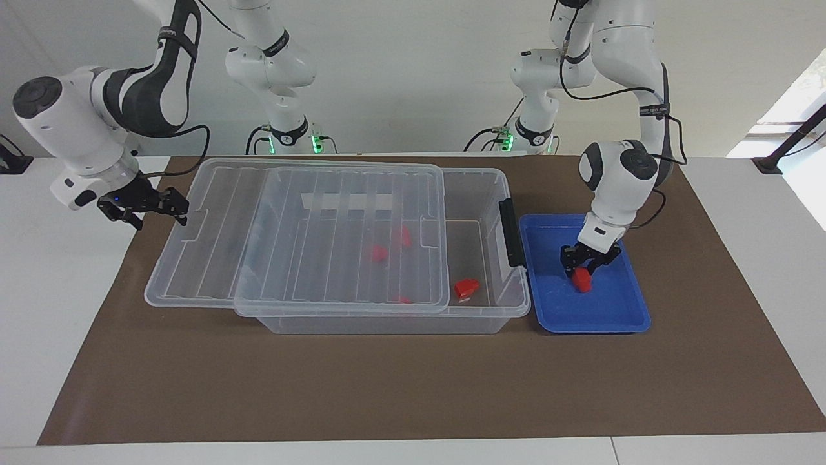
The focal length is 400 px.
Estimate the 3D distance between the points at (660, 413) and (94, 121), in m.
1.158
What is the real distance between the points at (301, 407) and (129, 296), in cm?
51.0
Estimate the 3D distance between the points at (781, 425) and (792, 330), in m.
0.251
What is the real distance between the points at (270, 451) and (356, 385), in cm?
20.0
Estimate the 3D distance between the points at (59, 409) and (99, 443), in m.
0.123
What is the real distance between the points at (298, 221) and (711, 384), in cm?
96.7
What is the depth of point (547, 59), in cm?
110.8
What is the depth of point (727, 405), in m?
0.835
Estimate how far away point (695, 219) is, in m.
1.129
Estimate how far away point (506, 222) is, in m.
0.892
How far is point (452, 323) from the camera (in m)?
0.924
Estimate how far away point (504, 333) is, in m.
0.919
